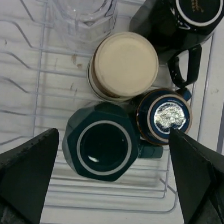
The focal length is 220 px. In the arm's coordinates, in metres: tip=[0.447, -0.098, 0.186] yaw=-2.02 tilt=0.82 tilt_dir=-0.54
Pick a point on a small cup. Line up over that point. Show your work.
Small cup: at (164, 116)
Going straight down, the gripper lands at: (108, 135)
Gap right in the picture ≈ 0.060 m
Gap up in the picture ≈ 0.013 m
Picture right, in the arm's axes = (cos(yaw), sin(yaw)) = (cos(-2.02), sin(-2.02)) = (-0.434, -0.901)
Picture up, in the arm's axes = (-sin(yaw), cos(yaw)) = (0.901, -0.434)
Move = gap right * picture right + gap up * picture up = 0.060 * (-0.434, -0.901) + 0.013 * (0.901, -0.434) = (-0.014, -0.060) m
New position = tip + move = (0.447, -0.098) + (-0.014, -0.060) = (0.433, -0.158) m
Length of the move = sqrt((-0.014)^2 + (-0.060)^2) = 0.062 m
Lined up already (within 0.02 m)? 0.062 >= 0.02, so no
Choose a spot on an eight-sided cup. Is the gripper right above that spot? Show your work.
Eight-sided cup: at (102, 148)
Going straight down, the gripper lands at: (108, 135)
Gap right in the picture ≈ -0.006 m
Gap up in the picture ≈ -0.012 m
Picture right, in the arm's axes = (cos(yaw), sin(yaw)) = (cos(-2.02), sin(-2.02)) = (-0.434, -0.901)
Picture up, in the arm's axes = (-sin(yaw), cos(yaw)) = (0.901, -0.434)
Move = gap right * picture right + gap up * picture up = -0.006 * (-0.434, -0.901) + (-0.012) * (0.901, -0.434) = (-0.008, 0.011) m
New position = tip + move = (0.447, -0.098) + (-0.008, 0.011) = (0.439, -0.087) m
Length of the move = sqrt((-0.008)^2 + 0.011^2) = 0.014 m
Lined up (within 0.02 m)? 0.014 < 0.02, so yes
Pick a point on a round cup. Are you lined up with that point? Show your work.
Round cup: at (124, 65)
Going straight down, the gripper lands at: (108, 135)
Gap right in the picture ≈ 0.016 m
Gap up in the picture ≈ 0.064 m
Picture right, in the arm's axes = (cos(yaw), sin(yaw)) = (cos(-2.02), sin(-2.02)) = (-0.434, -0.901)
Picture up, in the arm's axes = (-sin(yaw), cos(yaw)) = (0.901, -0.434)
Move = gap right * picture right + gap up * picture up = 0.016 * (-0.434, -0.901) + 0.064 * (0.901, -0.434) = (0.051, -0.042) m
New position = tip + move = (0.447, -0.098) + (0.051, -0.042) = (0.498, -0.140) m
Length of the move = sqrt(0.051^2 + (-0.042)^2) = 0.066 m
Lined up (within 0.02 m)? 0.066 >= 0.02, so no
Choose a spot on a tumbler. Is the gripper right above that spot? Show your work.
Tumbler: at (84, 4)
Going straight down, the gripper lands at: (108, 135)
Gap right in the picture ≈ -0.023 m
Gap up in the picture ≈ 0.119 m
Picture right, in the arm's axes = (cos(yaw), sin(yaw)) = (cos(-2.02), sin(-2.02)) = (-0.434, -0.901)
Picture up, in the arm's axes = (-sin(yaw), cos(yaw)) = (0.901, -0.434)
Move = gap right * picture right + gap up * picture up = -0.023 * (-0.434, -0.901) + 0.119 * (0.901, -0.434) = (0.117, -0.031) m
New position = tip + move = (0.447, -0.098) + (0.117, -0.031) = (0.564, -0.129) m
Length of the move = sqrt(0.117^2 + (-0.031)^2) = 0.121 m
Lined up (within 0.02 m)? 0.121 >= 0.02, so no
